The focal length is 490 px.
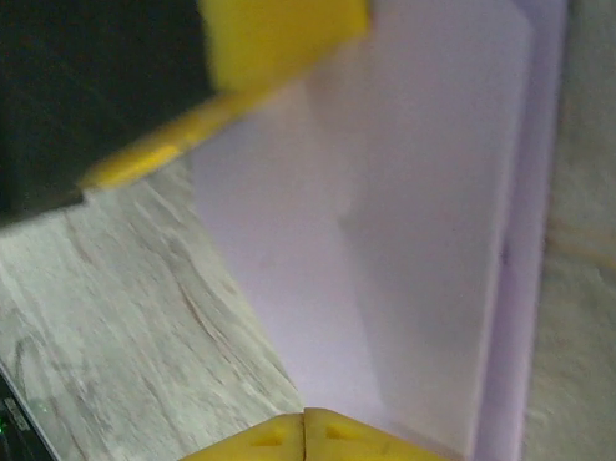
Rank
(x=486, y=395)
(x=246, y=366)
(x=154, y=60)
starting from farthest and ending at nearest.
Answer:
1. (x=246, y=366)
2. (x=486, y=395)
3. (x=154, y=60)

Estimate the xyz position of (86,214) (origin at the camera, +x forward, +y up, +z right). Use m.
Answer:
(0.213, 0.007, -0.097)

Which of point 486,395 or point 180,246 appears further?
point 180,246

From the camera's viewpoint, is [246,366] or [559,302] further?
[246,366]

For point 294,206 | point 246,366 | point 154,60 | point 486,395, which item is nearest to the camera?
point 154,60

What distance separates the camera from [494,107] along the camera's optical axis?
0.081 m

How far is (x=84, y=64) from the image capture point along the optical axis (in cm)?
6.8

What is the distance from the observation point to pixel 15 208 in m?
0.074

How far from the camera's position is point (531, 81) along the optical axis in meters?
0.077

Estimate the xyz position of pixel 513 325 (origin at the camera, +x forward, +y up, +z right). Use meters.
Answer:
(0.084, -0.017, 0.036)

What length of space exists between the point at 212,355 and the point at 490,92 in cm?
11.6

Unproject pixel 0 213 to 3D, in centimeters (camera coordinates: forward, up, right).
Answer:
(7.5, 0.3, -4.8)

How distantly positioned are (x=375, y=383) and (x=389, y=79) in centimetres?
6.5

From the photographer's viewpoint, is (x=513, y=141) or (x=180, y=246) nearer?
(x=513, y=141)

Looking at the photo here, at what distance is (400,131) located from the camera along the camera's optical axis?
0.094 meters

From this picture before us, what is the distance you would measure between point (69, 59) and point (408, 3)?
58mm

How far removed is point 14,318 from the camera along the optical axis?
341 mm

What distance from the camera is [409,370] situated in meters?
0.101

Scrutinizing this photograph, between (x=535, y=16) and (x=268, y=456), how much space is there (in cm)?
7.8

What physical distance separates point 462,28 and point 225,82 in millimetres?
42

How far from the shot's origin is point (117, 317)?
0.678ft

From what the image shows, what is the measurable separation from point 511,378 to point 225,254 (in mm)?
85

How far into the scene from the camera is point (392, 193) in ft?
0.322
